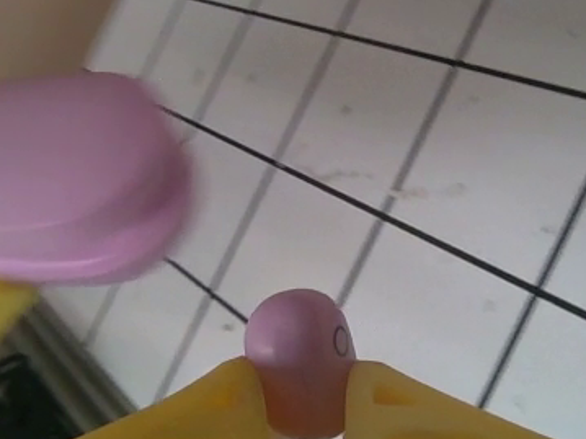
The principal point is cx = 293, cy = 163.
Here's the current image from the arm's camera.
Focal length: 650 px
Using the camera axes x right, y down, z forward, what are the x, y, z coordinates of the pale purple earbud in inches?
(0.0, 1.0, 3.3)
